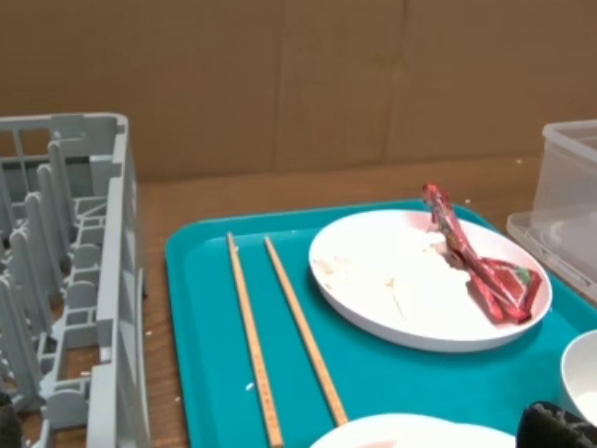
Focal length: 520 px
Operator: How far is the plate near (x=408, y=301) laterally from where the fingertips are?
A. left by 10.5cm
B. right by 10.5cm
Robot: B
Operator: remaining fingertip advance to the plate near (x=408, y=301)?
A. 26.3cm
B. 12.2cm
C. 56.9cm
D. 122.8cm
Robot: A
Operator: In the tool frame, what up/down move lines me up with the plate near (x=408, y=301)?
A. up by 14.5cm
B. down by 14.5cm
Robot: B
